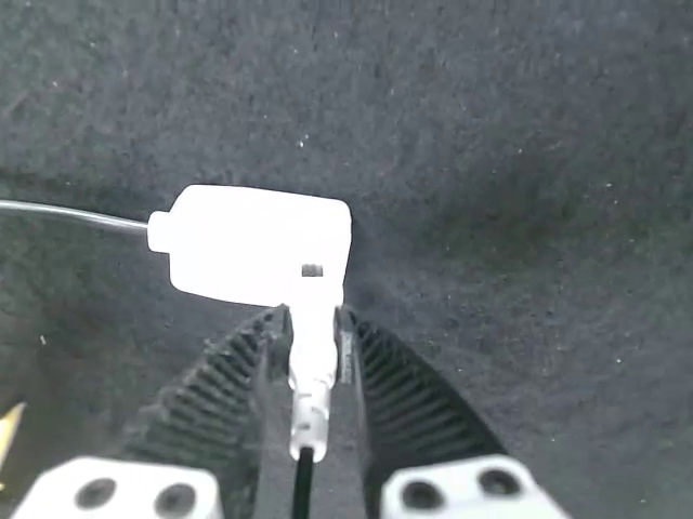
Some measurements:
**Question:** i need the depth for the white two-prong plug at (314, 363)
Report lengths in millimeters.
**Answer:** The white two-prong plug at (314, 363) sits 115 mm from the camera.

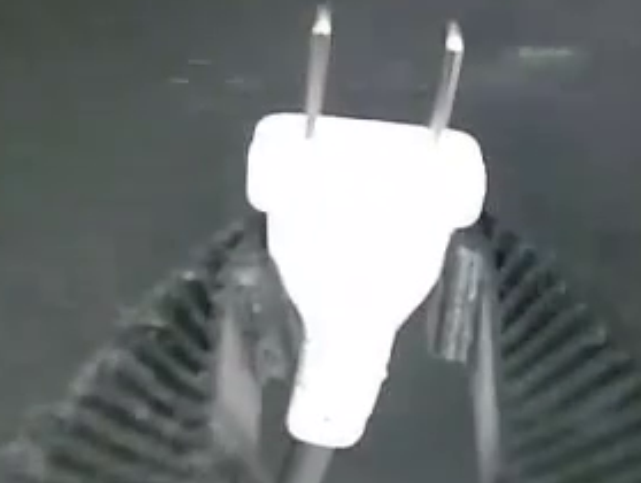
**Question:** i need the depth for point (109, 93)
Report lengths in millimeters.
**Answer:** Point (109, 93) sits 154 mm from the camera.

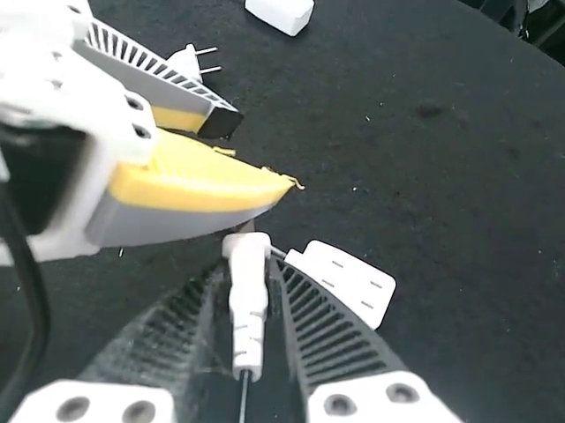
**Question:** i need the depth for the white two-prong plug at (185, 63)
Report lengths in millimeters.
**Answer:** The white two-prong plug at (185, 63) sits 271 mm from the camera.

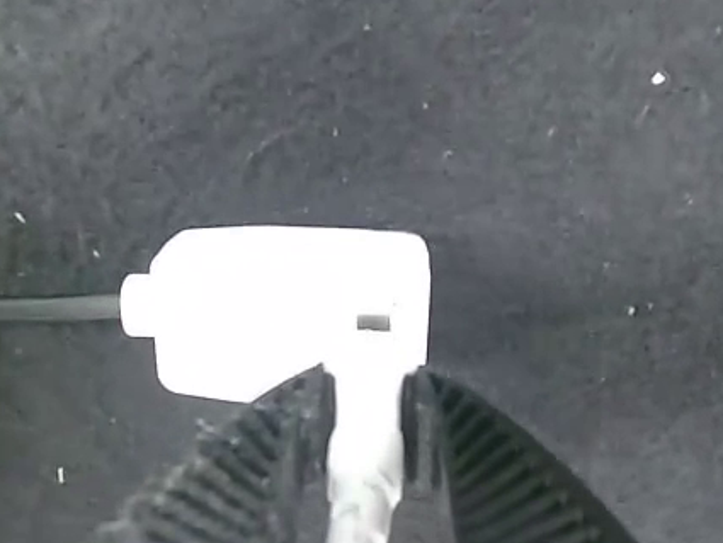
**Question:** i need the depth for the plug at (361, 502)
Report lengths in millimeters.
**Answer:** The plug at (361, 502) sits 123 mm from the camera.

